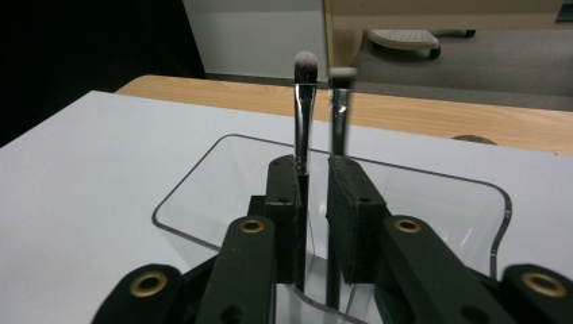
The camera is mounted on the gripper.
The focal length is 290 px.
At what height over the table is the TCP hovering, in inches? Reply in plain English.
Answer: The drop is 4.2 inches.
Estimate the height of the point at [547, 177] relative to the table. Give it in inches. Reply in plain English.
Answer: It's 0.0 inches up.
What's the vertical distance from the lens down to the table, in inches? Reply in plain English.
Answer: The camera is at 7.5 inches.
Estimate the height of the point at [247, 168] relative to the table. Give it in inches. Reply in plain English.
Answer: Its height is 3.2 inches.
